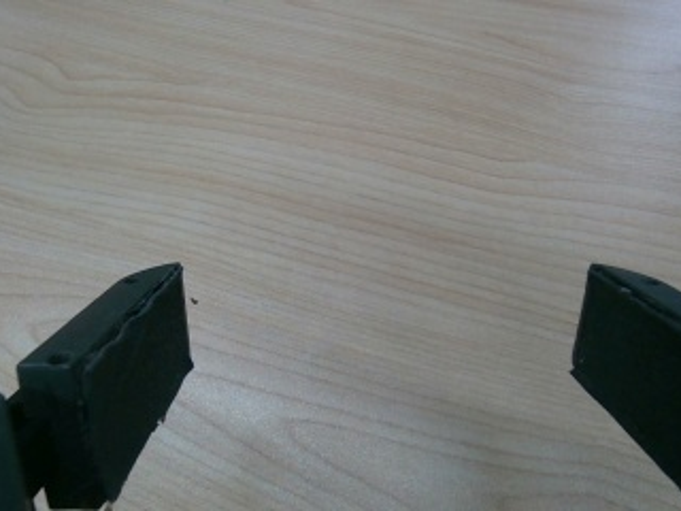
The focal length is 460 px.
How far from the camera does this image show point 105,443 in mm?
66

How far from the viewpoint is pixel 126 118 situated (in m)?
0.208

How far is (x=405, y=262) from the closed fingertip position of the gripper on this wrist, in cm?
4.9

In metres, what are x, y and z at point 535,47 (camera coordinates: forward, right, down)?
(0.237, 0.100, -0.107)

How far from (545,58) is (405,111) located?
85 millimetres

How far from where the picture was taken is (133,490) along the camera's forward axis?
0.390 feet

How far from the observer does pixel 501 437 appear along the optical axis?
12.5 cm

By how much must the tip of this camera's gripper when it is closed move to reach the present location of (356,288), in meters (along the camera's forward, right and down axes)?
(0.041, -0.003, 0.005)

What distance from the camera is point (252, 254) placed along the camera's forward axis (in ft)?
0.534

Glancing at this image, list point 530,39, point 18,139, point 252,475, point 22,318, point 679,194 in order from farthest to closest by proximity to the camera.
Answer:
point 530,39 > point 18,139 > point 679,194 > point 22,318 > point 252,475

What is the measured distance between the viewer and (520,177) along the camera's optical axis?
0.182 m

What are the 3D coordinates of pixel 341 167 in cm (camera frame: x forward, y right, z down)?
(18.8, 0.0, -3.6)

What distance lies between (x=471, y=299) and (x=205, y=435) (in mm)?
90

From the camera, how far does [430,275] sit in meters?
0.156

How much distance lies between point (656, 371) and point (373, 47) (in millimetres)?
210

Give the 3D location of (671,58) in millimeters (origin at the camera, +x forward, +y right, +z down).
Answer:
(229, 165, -98)

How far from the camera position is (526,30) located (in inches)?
9.71

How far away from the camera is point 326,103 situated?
212 millimetres

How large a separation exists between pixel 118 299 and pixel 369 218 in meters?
0.107

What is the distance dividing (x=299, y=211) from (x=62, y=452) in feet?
0.399

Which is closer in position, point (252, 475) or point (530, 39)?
point (252, 475)

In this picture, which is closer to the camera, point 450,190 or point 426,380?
point 426,380

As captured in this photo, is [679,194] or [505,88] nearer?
[679,194]

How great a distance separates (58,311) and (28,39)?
187 mm

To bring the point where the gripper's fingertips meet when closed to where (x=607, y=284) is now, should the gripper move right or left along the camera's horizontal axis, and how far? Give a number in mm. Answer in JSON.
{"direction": "right", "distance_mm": 41}

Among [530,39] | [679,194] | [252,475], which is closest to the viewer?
[252,475]

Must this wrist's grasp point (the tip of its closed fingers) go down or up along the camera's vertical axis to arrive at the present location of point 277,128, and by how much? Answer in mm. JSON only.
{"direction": "up", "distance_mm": 62}
